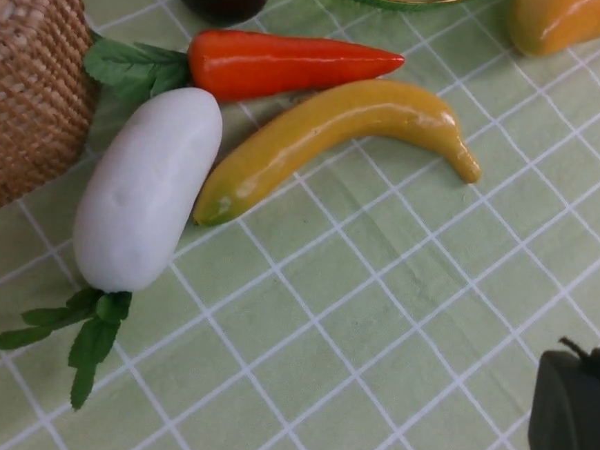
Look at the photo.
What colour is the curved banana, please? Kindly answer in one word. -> Yellow
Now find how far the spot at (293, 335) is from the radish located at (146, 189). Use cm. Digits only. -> 11.8
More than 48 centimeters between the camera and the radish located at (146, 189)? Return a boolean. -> False
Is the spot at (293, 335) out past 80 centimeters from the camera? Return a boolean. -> False
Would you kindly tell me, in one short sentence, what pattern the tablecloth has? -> The tablecloth has a grid of crossing lines.
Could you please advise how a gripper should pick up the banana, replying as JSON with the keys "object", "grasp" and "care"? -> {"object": "banana", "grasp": "close the fingers across the middle of its curved body", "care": "use gentle, steady pressure, as its glossy surface may be slippery"}
